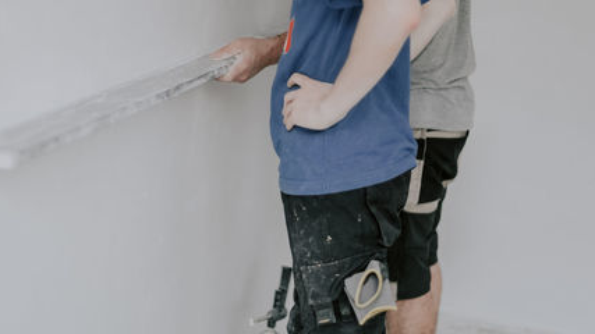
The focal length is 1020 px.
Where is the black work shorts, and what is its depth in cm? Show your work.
Pixel: (424, 212)
Edge pixels: (403, 298), (442, 131)
Span in the image = sqrt((442 - 403)**2 + (298 - 131)**2) = 171 px
True span ~ 46.8 cm
Depth = focal length * true span / span in the image = 1020 * 46.8 / 171 = 279.2 cm
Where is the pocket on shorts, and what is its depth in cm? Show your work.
Pixel: (330, 279)
Edge pixels: (303, 297), (372, 253)
Span in the image = sqrt((372 - 303)**2 + (297 - 253)**2) = 82 px
True span ~ 17.5 cm
Depth = focal length * true span / span in the image = 1020 * 17.5 / 82 = 217.7 cm
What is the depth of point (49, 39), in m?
1.78
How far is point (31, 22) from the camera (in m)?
1.73
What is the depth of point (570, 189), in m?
3.73
